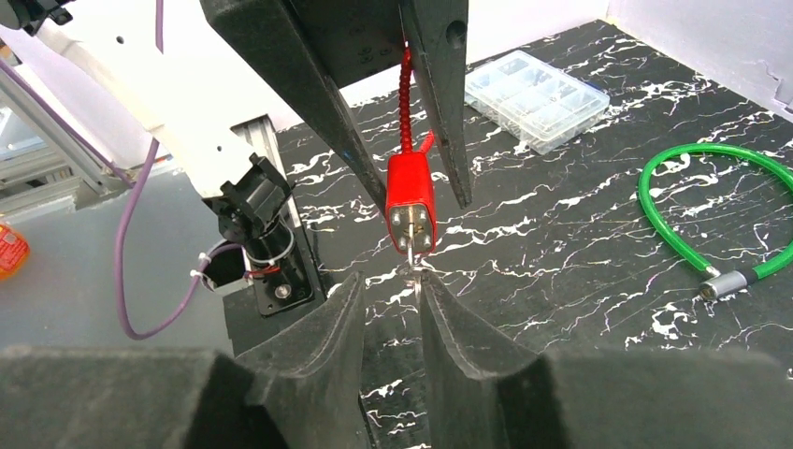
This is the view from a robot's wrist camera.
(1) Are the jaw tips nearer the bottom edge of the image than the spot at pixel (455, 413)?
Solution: No.
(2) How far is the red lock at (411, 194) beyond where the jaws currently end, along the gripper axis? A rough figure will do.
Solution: About 3 cm.
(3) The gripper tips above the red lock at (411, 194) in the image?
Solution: No.
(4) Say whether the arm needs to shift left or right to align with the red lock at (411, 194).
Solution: Right.
